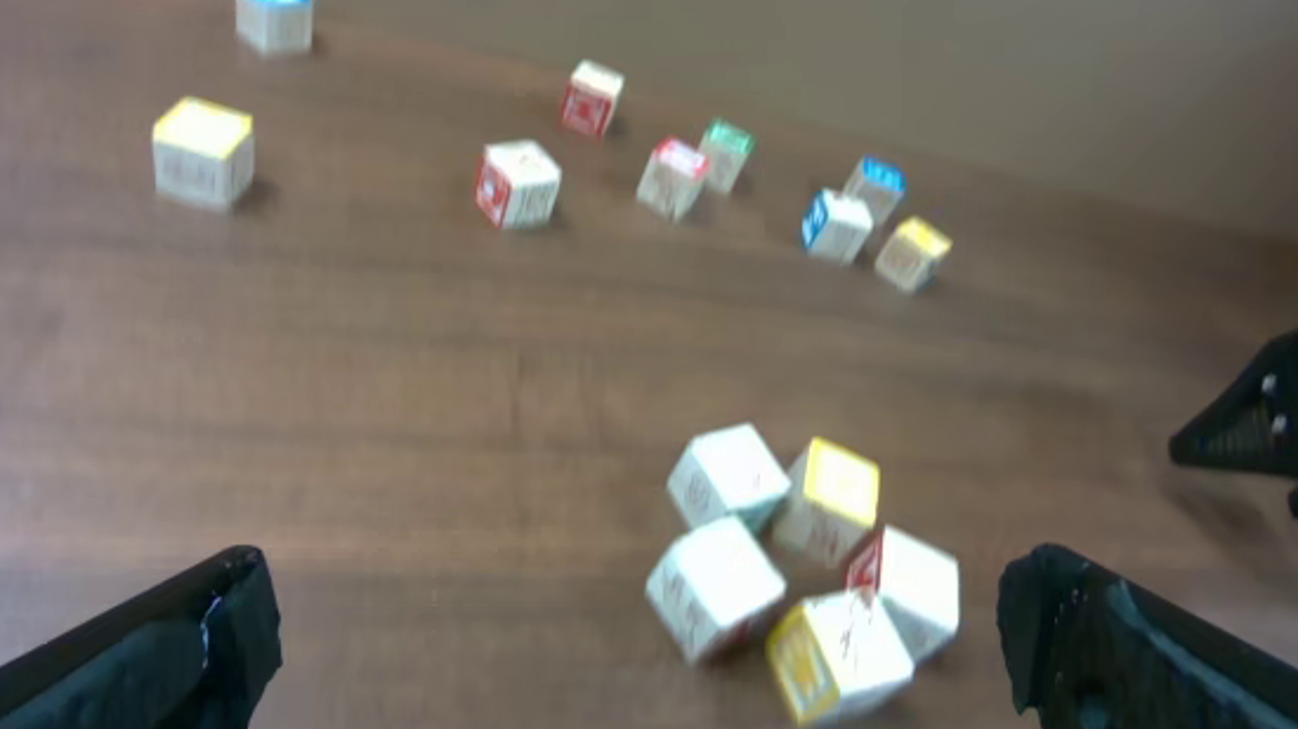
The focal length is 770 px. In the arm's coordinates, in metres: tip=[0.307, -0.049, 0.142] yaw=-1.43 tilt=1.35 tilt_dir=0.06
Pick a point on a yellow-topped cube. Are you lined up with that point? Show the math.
Yellow-topped cube: pixel (204, 133)
Going straight down, the gripper lands: below the image
Offset right in the image: about -0.163 m
Offset up in the image: about 0.246 m
Image right, in the arm's axes = (cos(yaw), sin(yaw)) = (cos(-1.43), sin(-1.43)) = (0.140, -0.990)
Image up, in the arm's axes = (-sin(yaw), cos(yaw)) = (0.990, 0.140)
Move = offset right * image right + offset up * image up = -0.163 * (0.140, -0.990) + 0.246 * (0.990, 0.140) = (0.221, 0.196) m
Target = tip + move = (0.307, -0.049) + (0.221, 0.196) = (0.528, 0.147) m
Distance to move = sqrt(0.221^2 + 0.196^2) = 0.295 m
Lined up (within 0.02 m)? 0.295 >= 0.02, so no
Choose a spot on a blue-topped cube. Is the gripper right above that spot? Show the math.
Blue-topped cube: pixel (277, 5)
Going straight down, the gripper lands: below the image
Offset right in the image: about -0.186 m
Offset up in the image: about 0.387 m
Image right, in the arm's axes = (cos(yaw), sin(yaw)) = (cos(-1.43), sin(-1.43)) = (0.140, -0.990)
Image up, in the arm's axes = (-sin(yaw), cos(yaw)) = (0.990, 0.140)
Move = offset right * image right + offset up * image up = -0.186 * (0.140, -0.990) + 0.387 * (0.990, 0.140) = (0.357, 0.238) m
Target = tip + move = (0.307, -0.049) + (0.357, 0.238) = (0.664, 0.189) m
Distance to move = sqrt(0.357^2 + 0.238^2) = 0.429 m
Lined up (within 0.02 m)? 0.429 >= 0.02, so no
